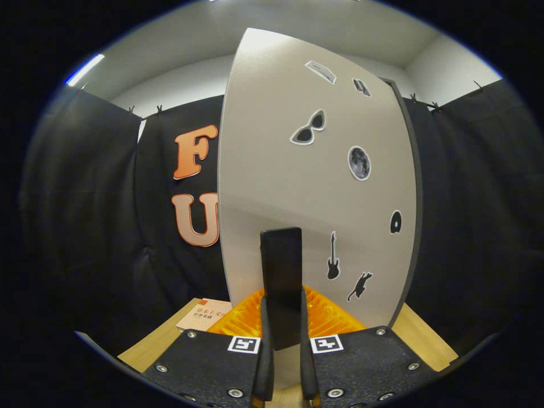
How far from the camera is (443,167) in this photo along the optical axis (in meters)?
0.65

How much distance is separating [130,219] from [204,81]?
3.626 feet

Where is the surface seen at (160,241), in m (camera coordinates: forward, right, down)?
(0.860, -0.613, 0.221)

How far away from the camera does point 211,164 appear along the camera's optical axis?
2.695ft

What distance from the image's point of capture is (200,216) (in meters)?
0.82

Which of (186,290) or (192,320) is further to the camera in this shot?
(186,290)

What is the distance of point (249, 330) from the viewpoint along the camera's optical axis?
0.08m

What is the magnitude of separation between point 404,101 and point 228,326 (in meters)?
1.25

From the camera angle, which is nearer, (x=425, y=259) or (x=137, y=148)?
(x=425, y=259)

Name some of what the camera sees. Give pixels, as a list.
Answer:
- shoe cabinet door [271, 169]
- round moon [359, 164]
- leaping cat [360, 285]
- guitar [332, 260]
- black cloth wall [90, 186]
- pale wooden desk [418, 340]

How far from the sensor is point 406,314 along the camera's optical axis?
0.46m

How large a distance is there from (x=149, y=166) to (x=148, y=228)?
392mm

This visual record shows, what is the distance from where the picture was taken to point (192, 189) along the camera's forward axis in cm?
83.6

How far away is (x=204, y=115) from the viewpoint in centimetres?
86.5

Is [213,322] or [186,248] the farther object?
[186,248]

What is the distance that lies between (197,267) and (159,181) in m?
0.56

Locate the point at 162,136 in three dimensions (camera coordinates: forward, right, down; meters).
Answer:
(0.894, -0.652, -0.458)

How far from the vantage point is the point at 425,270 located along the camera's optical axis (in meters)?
0.66
